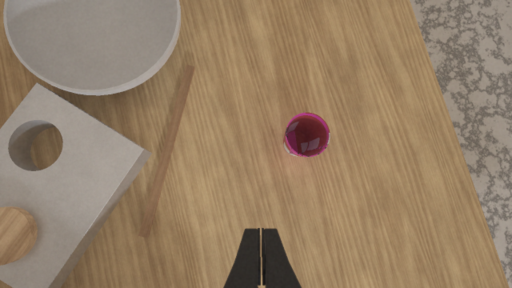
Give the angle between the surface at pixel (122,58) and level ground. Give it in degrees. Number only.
0
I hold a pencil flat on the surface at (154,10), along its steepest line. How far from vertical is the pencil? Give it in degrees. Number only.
63
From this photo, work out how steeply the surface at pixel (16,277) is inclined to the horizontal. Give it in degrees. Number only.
0
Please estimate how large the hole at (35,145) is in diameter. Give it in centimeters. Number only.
5
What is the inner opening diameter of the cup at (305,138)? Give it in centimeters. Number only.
4
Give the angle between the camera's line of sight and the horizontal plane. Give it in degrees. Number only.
80
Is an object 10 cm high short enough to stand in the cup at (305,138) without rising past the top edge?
no
